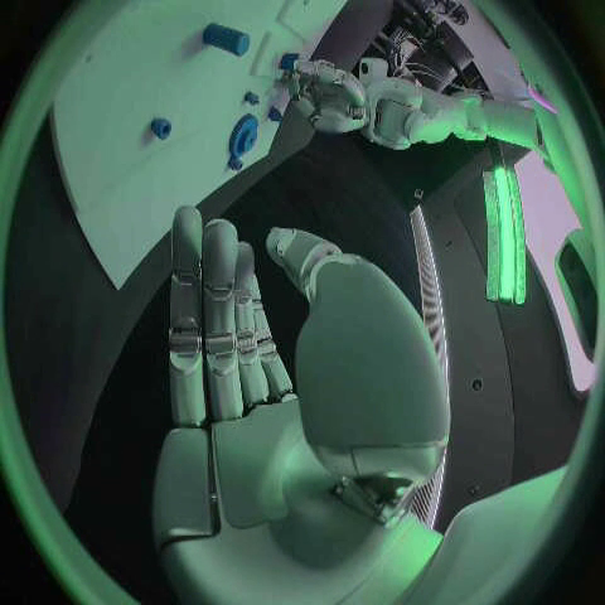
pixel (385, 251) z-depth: 147.9cm
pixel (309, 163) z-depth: 130.3cm
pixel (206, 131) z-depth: 14.4cm
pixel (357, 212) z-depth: 142.6cm
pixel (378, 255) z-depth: 140.0cm
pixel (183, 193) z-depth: 17.8cm
